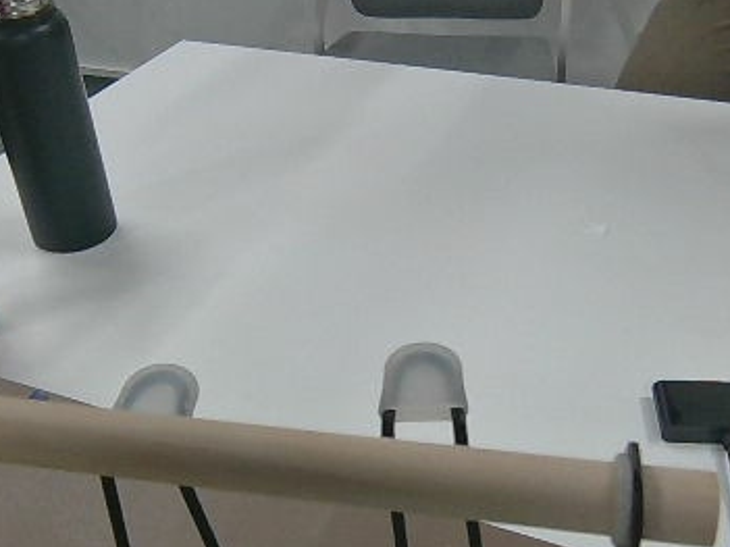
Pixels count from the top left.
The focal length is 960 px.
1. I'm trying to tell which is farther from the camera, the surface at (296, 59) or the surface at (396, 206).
The surface at (296, 59).
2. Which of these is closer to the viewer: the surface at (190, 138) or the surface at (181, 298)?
The surface at (181, 298).
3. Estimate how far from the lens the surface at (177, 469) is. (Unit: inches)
7.4 inches.
